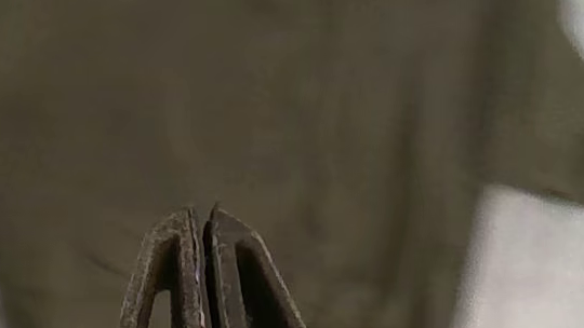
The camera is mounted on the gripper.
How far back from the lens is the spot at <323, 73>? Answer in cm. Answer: Roughly 53.2 centimeters.
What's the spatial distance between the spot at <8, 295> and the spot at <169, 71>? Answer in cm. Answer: Roughly 16.0 centimeters.
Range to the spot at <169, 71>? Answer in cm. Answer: Roughly 41.7 centimeters.
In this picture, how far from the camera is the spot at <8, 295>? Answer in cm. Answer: Roughly 33.4 centimeters.
